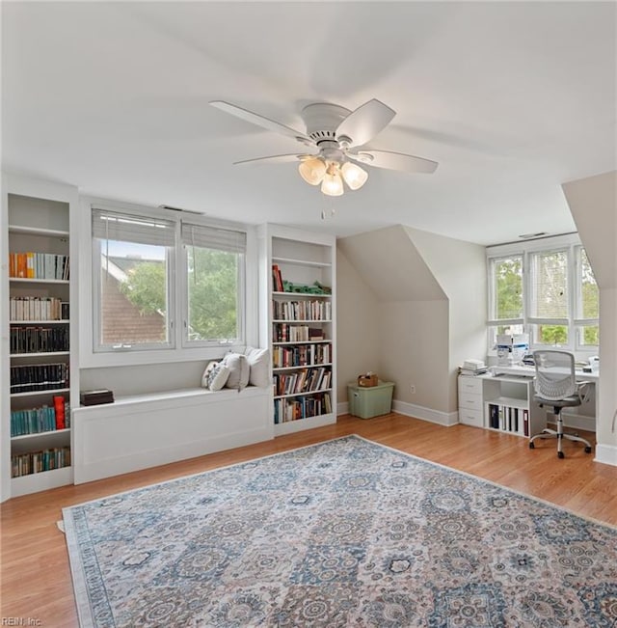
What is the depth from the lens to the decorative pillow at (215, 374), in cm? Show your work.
Opposite edges: (215, 361), (215, 391)
Actual size across the view ≈ 31.0 cm
Size in pixels = 391 − 361 = 30 px
Focal length ≈ 380 px
Depth = focal length × actual size / size in pixels = 380 × 31.0 / 30 = 392.7 cm
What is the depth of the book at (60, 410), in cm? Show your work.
Opposite edges: (58, 395), (59, 429)
Actual size across the view ≈ 27.6 cm
Size in pixels = √((59 − 58)² + (429 − 395)²) = 34 px
Depth = focal length × actual size / size in pixels = 380 × 27.6 / 34 = 308.5 cm
